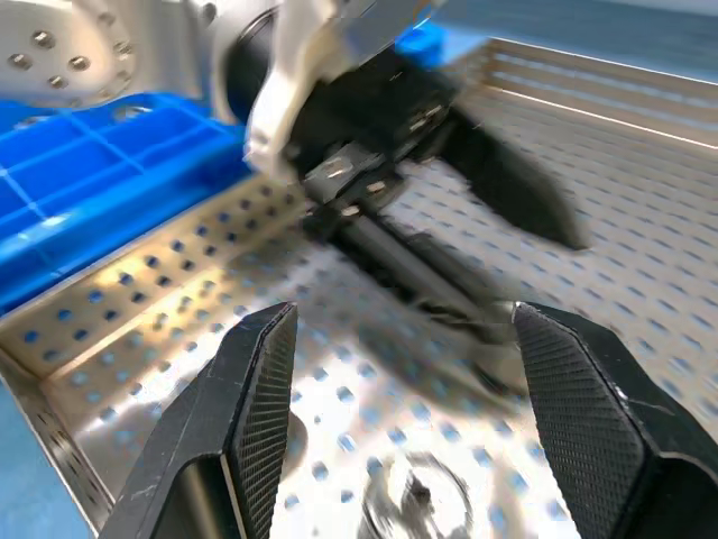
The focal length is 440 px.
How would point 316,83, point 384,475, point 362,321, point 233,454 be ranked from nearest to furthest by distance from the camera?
1. point 233,454
2. point 316,83
3. point 384,475
4. point 362,321

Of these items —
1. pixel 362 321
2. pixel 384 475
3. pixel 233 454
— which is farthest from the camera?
pixel 362 321

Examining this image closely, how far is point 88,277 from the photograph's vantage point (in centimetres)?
20.3

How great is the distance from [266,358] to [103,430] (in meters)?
0.15

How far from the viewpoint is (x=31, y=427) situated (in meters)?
0.15

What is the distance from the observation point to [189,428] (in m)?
0.06

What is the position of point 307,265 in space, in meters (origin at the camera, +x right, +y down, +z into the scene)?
(-0.026, -0.003, 0.250)

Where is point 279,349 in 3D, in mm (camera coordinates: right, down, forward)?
(-14, 15, 86)

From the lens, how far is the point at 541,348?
91mm

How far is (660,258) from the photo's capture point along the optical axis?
0.775 feet

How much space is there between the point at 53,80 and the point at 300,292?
5.47 inches

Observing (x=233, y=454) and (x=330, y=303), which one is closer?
(x=233, y=454)

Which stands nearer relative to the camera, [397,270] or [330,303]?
[397,270]

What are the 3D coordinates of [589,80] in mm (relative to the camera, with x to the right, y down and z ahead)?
(188, -153, 345)

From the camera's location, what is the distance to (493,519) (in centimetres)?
15.7

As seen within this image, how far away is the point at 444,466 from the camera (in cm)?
17.1

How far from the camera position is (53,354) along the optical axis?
204 mm

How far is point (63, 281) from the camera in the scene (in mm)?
198

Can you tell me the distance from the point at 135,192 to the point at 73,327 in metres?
0.07

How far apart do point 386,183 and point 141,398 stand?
0.15m

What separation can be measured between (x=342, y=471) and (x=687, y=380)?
15.3cm

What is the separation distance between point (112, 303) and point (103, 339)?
0.02 m

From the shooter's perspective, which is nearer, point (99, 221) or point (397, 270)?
point (397, 270)
